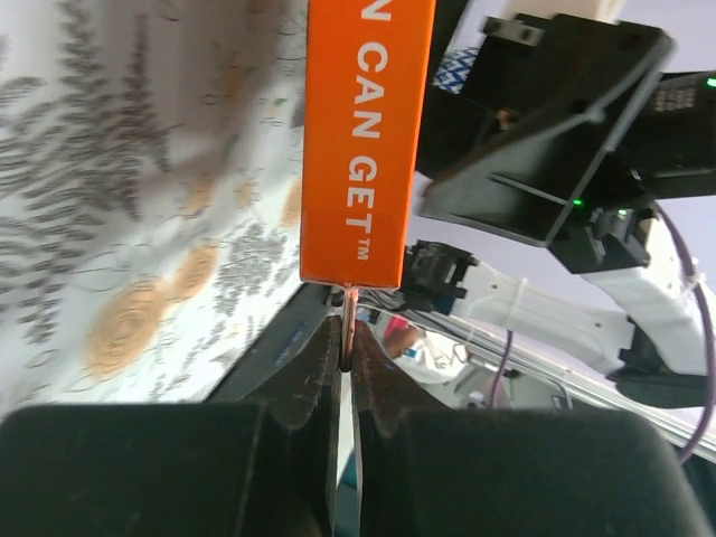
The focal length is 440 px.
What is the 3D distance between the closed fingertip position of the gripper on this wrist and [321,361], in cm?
5.0

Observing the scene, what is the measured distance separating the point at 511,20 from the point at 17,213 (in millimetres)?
251

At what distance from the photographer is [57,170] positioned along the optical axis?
0.349ft

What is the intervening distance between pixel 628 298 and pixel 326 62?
387 millimetres

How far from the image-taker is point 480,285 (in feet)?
1.754

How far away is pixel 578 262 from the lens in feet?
1.101

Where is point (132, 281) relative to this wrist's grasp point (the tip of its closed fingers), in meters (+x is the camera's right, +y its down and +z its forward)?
(-0.075, -0.015, 0.005)

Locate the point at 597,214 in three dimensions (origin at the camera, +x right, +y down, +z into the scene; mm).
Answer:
(174, -41, 304)

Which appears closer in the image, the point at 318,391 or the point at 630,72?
the point at 318,391

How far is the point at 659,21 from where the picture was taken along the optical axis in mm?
576

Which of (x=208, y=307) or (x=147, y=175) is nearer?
(x=147, y=175)

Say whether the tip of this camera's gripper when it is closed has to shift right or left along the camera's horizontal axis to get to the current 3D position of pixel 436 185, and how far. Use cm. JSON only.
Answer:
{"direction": "right", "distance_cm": 3.6}

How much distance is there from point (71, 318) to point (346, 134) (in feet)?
0.335

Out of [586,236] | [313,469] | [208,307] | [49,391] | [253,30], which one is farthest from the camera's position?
[586,236]

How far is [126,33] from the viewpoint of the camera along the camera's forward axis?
108 millimetres

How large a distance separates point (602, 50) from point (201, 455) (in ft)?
0.740

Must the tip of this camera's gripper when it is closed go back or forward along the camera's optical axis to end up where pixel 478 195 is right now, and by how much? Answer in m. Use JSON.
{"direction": "forward", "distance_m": 0.040}

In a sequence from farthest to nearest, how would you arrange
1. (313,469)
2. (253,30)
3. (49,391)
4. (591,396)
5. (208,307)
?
(591,396), (208,307), (253,30), (49,391), (313,469)

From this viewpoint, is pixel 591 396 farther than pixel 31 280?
Yes

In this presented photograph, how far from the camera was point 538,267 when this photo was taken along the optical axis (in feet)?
2.360

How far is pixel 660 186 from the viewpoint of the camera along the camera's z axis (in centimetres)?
27.6

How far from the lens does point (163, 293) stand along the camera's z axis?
178mm

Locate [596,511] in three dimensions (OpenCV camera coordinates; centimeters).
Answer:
(1.6, 1.6, 2.9)

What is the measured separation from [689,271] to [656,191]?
5.55 inches

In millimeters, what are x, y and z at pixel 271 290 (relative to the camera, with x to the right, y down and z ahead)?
(-56, 13, 315)

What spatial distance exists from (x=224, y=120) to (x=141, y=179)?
0.045 meters

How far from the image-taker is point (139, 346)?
17.7 cm
